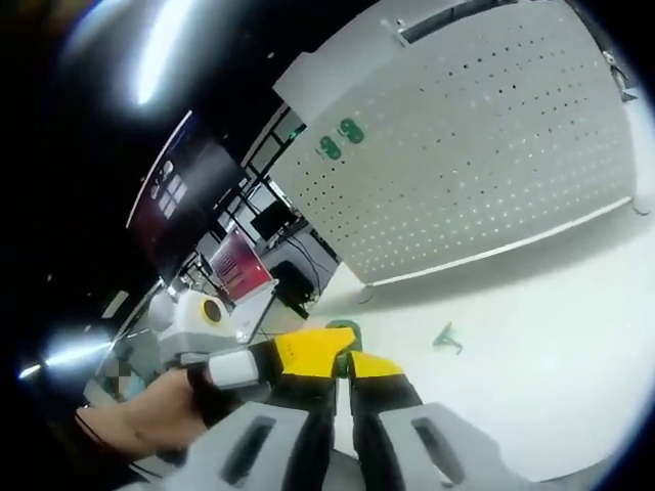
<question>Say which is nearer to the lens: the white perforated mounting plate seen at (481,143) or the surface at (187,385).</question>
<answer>The surface at (187,385).</answer>
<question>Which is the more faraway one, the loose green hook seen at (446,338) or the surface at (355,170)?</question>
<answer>The surface at (355,170).</answer>
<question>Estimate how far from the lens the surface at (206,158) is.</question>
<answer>52.8 centimeters.</answer>
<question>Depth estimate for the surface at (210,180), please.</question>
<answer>55.6 centimeters.</answer>
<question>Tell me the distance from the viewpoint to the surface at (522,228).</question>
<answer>27.4 centimeters.</answer>
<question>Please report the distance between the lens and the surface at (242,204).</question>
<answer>511.6 centimeters.</answer>
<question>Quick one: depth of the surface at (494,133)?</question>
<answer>21.1 centimeters.</answer>
